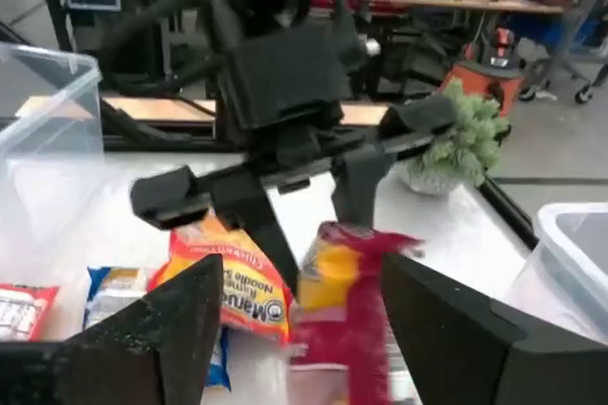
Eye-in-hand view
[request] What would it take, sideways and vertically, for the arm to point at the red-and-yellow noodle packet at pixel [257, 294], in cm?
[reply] left by 1.7, down by 12.8
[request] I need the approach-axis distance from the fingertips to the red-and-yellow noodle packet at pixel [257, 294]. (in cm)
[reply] 17.3
